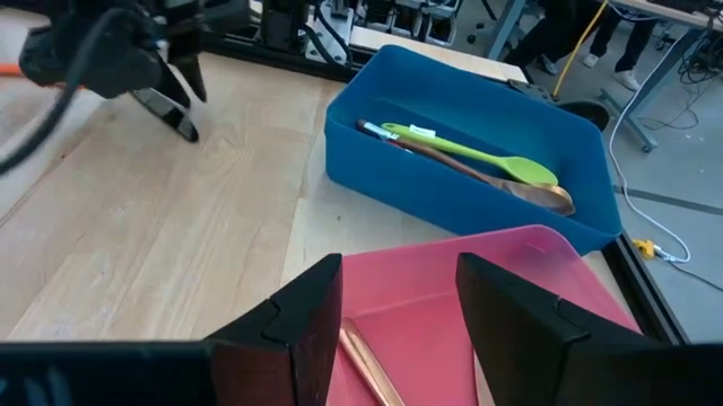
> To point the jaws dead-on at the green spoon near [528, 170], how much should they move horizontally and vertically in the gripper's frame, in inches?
It's 6.6 inches right and 1.9 inches down in the gripper's frame.
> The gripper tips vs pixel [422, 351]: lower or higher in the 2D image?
In the 2D image, the gripper tips appear higher than pixel [422, 351].
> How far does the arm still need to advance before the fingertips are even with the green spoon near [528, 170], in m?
About 0.288 metres along the axis.
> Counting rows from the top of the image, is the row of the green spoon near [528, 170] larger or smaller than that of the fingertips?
The row number is smaller for the green spoon near [528, 170].
